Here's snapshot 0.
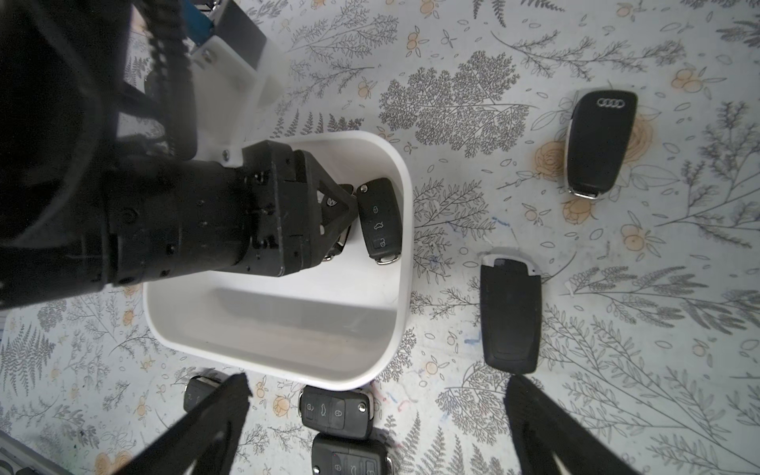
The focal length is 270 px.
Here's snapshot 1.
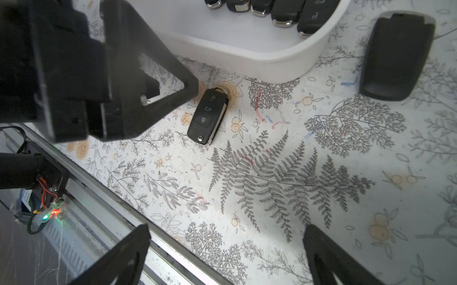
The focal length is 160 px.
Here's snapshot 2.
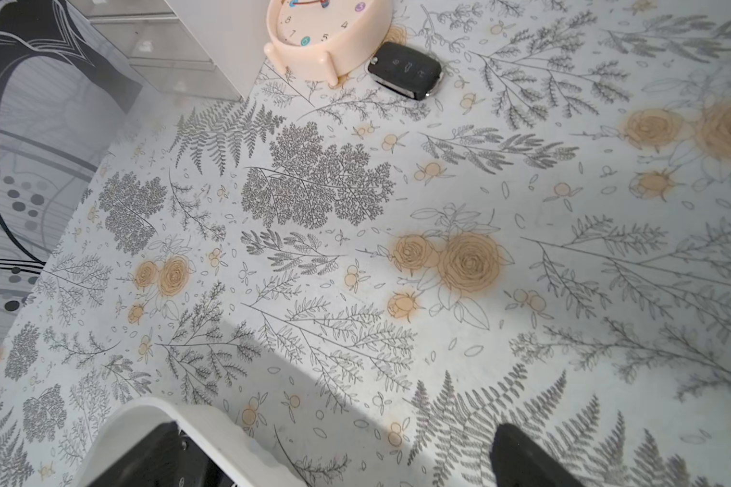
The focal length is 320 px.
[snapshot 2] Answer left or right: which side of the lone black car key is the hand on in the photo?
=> left
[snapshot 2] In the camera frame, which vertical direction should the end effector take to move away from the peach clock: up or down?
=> down
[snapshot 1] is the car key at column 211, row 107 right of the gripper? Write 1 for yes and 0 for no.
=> 0
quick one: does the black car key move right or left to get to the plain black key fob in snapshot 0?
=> right
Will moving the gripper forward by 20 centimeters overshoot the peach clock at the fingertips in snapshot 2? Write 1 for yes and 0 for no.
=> 0
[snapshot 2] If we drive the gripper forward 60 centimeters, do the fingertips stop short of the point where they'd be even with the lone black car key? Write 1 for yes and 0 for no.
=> 0
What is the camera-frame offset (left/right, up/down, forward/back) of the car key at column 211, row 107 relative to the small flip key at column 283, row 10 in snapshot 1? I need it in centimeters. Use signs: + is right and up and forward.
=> [-7.8, -9.3, 1.9]
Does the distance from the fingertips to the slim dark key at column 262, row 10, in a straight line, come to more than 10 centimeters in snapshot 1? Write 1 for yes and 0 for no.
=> 1
